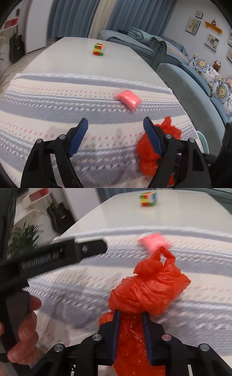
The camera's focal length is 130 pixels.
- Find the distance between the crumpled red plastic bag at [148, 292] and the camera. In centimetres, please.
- around 11.2cm
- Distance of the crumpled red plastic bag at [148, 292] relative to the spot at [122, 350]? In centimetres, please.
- around 6.3cm
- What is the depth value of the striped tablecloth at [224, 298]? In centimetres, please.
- around 12.7cm
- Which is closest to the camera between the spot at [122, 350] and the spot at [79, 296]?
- the spot at [122, 350]
